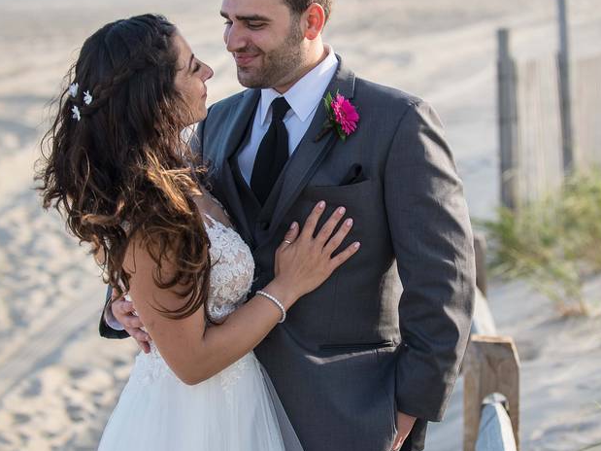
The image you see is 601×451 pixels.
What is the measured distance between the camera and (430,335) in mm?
2370

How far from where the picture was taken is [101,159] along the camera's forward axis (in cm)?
227

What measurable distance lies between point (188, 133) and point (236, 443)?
0.83m

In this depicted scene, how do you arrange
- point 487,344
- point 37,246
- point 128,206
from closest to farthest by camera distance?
point 128,206 → point 487,344 → point 37,246

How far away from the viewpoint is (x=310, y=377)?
8.01ft

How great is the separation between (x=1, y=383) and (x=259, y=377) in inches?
157

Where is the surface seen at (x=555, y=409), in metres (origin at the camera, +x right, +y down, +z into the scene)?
(1.13, 0.82, 4.18)

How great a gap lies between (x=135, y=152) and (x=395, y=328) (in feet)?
2.81

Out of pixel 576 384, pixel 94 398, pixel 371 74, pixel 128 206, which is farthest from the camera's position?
pixel 371 74

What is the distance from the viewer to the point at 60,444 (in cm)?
516

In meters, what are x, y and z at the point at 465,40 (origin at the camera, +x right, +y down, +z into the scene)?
(3.26, -3.65, 18.51)

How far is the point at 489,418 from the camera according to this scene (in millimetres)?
2950

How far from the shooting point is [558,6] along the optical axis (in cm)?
726

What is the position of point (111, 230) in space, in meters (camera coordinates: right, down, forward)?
(-0.43, 0.01, 2.21)

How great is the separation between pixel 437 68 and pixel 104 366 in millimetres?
10982

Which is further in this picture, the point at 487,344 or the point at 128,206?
the point at 487,344

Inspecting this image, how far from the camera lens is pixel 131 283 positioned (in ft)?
7.34

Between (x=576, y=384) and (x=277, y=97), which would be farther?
(x=576, y=384)

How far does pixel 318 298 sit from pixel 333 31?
1738cm

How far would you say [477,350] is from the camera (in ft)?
9.80

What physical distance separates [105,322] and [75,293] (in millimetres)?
4780

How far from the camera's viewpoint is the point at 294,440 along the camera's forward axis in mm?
2459
